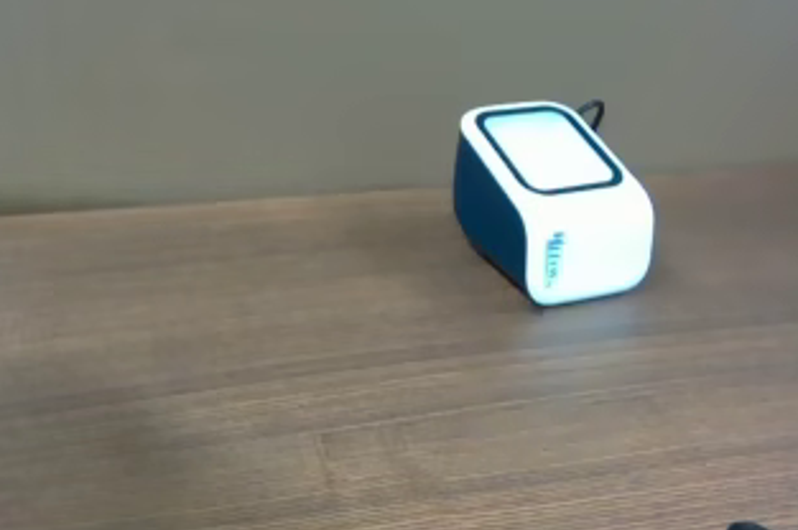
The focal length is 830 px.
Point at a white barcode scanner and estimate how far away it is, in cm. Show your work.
Position in the image: (557, 215)
Edge pixels: (455, 203), (651, 203)
Apparent size = 651 - 455 = 196 px
Real size ≈ 12.2 cm
Distance = focal length * real size / apparent size = 830 * 12.2 / 196 = 51.7 cm
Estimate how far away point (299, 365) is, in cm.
43.7
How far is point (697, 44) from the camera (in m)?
0.639
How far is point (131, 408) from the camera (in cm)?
40.3
